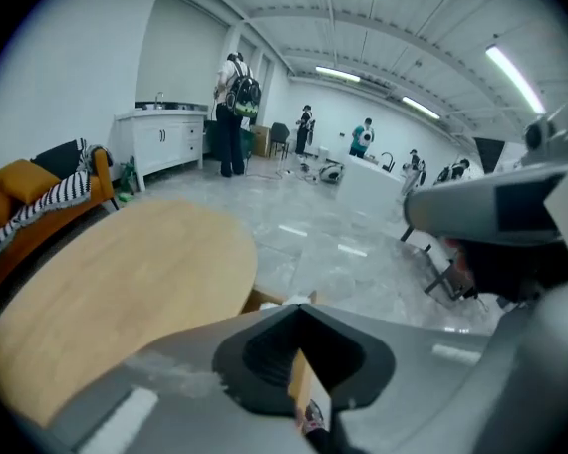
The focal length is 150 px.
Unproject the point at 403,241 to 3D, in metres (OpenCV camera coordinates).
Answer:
(1.343, 0.164, 1.415)

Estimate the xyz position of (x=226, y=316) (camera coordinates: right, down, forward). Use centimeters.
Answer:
(-9.2, 14.0, 21.1)

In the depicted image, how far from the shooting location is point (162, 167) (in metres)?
1.39

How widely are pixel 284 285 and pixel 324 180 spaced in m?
2.26

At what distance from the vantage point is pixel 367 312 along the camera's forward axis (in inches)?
27.71

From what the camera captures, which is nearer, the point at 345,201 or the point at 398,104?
the point at 345,201

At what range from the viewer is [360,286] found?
0.85 metres

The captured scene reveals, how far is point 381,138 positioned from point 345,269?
4.86 metres

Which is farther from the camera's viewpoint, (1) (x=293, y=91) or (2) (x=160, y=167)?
(1) (x=293, y=91)

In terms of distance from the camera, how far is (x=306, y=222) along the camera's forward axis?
1.33m

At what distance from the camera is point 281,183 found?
2.01 metres

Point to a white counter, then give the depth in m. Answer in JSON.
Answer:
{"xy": [165, 138], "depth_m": 1.264}

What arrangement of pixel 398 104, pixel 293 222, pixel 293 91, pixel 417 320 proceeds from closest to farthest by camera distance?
pixel 417 320 → pixel 293 222 → pixel 398 104 → pixel 293 91

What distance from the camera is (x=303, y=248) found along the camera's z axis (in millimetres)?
1047

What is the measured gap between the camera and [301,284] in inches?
31.37

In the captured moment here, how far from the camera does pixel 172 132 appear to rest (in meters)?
1.31

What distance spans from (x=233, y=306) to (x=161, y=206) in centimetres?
38.2

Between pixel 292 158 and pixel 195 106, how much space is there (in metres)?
2.49
